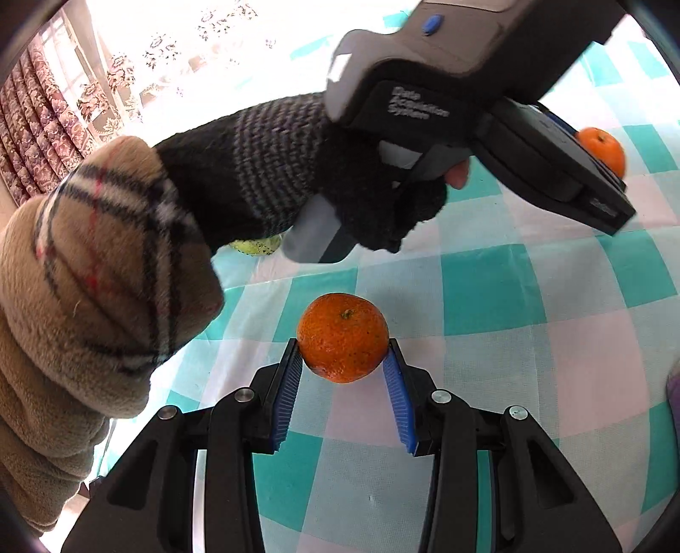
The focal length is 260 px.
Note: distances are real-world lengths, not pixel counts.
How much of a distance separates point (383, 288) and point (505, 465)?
12.5 cm

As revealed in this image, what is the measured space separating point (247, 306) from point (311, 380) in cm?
10.1

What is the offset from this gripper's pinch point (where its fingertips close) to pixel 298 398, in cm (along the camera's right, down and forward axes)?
(-2.6, 3.0, 0.9)

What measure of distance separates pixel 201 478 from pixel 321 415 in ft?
0.343

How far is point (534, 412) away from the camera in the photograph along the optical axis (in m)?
0.079

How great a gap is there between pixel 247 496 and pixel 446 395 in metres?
0.064

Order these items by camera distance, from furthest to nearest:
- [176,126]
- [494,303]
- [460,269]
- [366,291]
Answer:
[176,126], [366,291], [460,269], [494,303]

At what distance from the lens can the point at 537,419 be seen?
77 millimetres

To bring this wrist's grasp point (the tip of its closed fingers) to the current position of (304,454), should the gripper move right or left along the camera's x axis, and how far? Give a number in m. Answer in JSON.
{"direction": "left", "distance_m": 0.020}

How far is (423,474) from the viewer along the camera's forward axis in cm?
8.6

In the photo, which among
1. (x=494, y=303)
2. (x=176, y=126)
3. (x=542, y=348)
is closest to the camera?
(x=542, y=348)

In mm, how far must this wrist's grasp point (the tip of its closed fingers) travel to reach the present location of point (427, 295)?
59

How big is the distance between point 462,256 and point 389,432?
0.110 m

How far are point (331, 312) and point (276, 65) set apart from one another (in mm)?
1169

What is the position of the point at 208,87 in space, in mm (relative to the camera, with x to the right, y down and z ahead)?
(-596, -871, 820)

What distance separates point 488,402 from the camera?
9.4 cm

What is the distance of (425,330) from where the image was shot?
131mm

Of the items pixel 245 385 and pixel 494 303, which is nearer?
pixel 494 303

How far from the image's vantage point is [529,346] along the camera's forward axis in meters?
0.098

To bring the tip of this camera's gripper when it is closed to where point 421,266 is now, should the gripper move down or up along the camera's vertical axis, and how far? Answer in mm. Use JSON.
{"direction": "up", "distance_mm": 46}

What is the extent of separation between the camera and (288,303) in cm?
19.3

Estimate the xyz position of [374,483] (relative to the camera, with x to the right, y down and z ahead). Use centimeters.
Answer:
(1.5, 9.0, 9.1)

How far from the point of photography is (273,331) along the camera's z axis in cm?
18.0

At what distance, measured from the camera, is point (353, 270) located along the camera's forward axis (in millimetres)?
184

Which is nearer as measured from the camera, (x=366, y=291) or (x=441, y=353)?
(x=441, y=353)

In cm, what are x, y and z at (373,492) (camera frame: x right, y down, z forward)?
(1.4, 9.4, 8.8)

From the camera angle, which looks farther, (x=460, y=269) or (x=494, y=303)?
(x=460, y=269)
